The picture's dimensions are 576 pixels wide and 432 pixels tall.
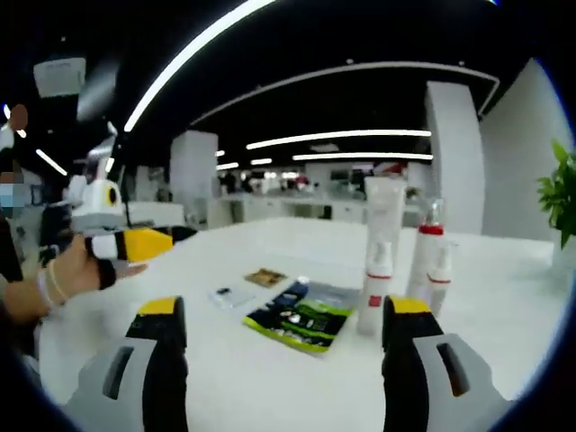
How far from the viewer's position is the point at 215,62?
2033 mm

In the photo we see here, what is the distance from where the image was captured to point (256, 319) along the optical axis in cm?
23.1

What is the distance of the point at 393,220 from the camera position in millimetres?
235

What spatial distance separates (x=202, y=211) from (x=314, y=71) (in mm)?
3406

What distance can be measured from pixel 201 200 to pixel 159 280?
384.2 centimetres

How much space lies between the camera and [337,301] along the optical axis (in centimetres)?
28.4

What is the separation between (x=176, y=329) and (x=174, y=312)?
15mm

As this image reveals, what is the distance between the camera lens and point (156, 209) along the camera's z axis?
1757 mm

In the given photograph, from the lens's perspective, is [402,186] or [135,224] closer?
[402,186]

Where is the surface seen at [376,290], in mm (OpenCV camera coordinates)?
(99, 81, 180)

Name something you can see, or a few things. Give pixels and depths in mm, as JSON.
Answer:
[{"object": "sachets", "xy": [301, 315], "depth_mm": 242}]

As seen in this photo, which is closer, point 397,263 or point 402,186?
point 402,186

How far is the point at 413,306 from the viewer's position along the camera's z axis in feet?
0.26

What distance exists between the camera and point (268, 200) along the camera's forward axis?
3015 mm

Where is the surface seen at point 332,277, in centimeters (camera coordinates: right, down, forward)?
(9.9, 13.2, 38.4)

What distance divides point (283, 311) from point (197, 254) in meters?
0.35

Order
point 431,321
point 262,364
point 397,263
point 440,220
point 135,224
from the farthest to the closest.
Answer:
point 135,224 → point 397,263 → point 440,220 → point 262,364 → point 431,321

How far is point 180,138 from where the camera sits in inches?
150.90
